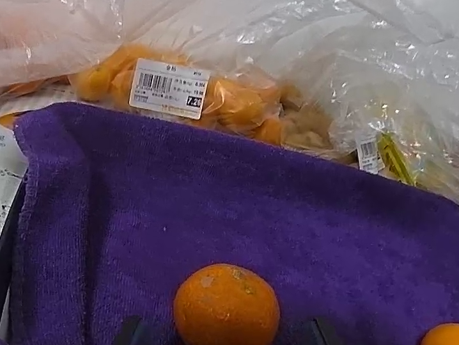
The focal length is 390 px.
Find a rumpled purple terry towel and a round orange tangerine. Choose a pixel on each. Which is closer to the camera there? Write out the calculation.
Rumpled purple terry towel: at (266, 217), depth ≈ 23.9 cm
Round orange tangerine: at (226, 313), depth ≈ 14.1 cm
Compare the depths: 14.1 < 23.9
Closer to the camera: round orange tangerine
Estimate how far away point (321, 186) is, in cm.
25.4
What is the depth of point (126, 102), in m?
0.271
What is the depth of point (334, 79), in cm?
25.7
